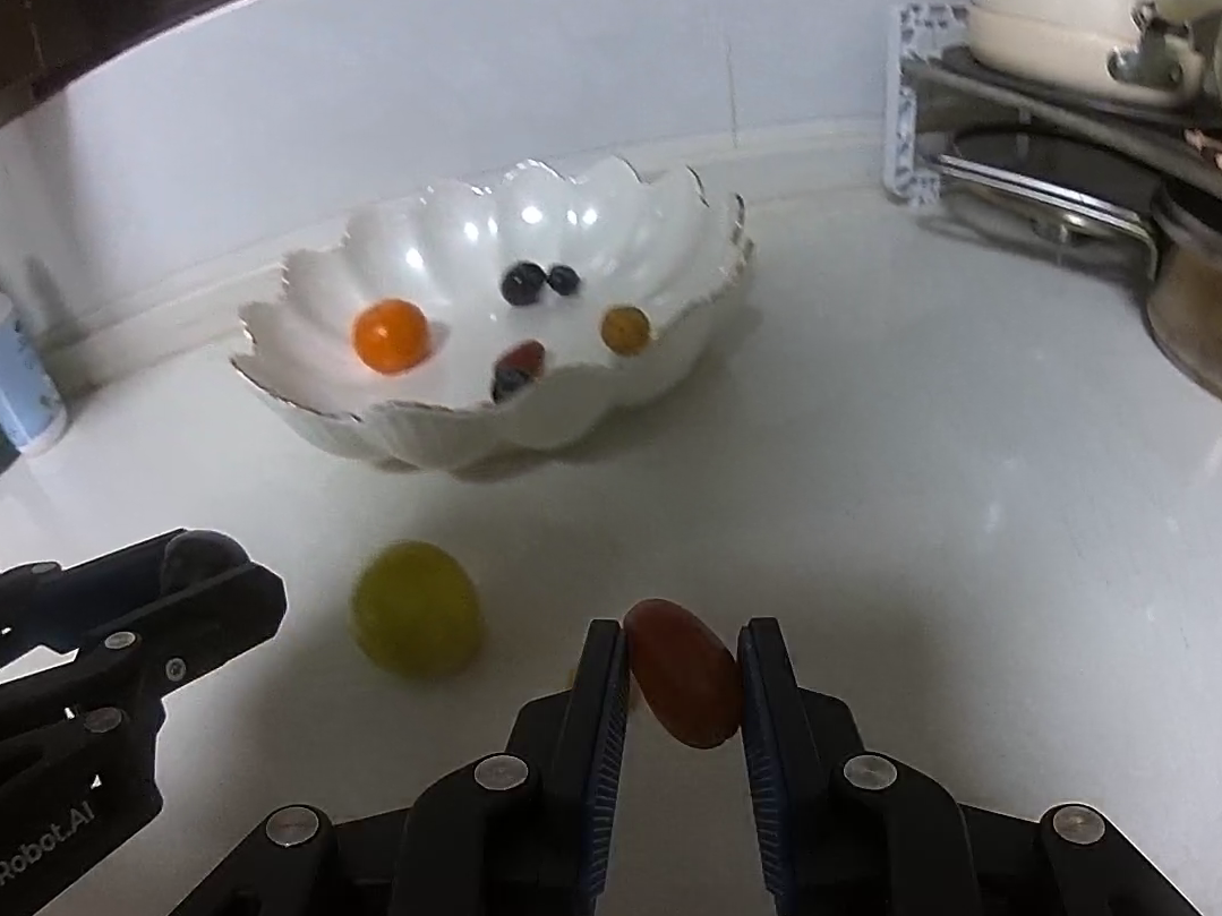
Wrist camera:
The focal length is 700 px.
direction to move the white scalloped bowl located at [435, 438] to reach the small reddish-brown fruit located at [686, 676], left or right: right
In the photo, the yellow-green round fruit located at [415, 608] appears, relative to the small reddish-brown fruit located at [686, 676], more to the left.
In terms of distance from the viewer, the small reddish-brown fruit located at [686, 676] is, compared with the yellow-green round fruit located at [415, 608], closer.
